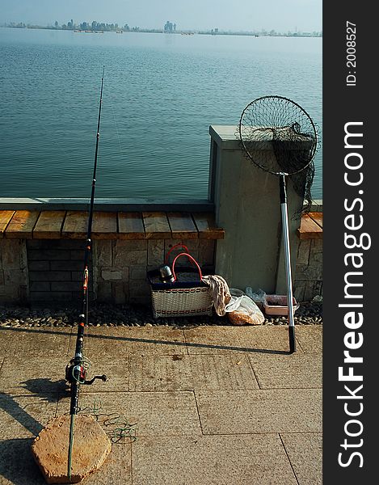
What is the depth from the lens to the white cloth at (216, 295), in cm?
498.0
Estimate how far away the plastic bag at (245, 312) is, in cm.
505.5
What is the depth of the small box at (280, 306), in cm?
524.0
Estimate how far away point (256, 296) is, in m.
5.33
